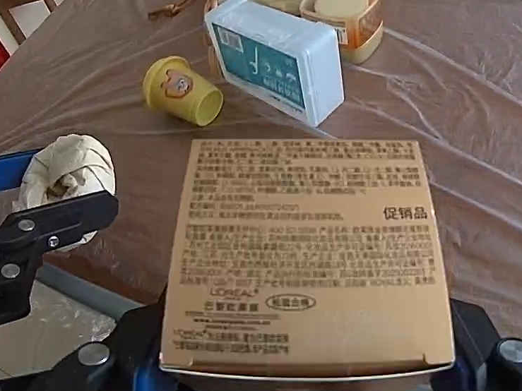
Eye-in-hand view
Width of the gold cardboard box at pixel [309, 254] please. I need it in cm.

5.7

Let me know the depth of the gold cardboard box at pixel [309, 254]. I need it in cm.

8.7

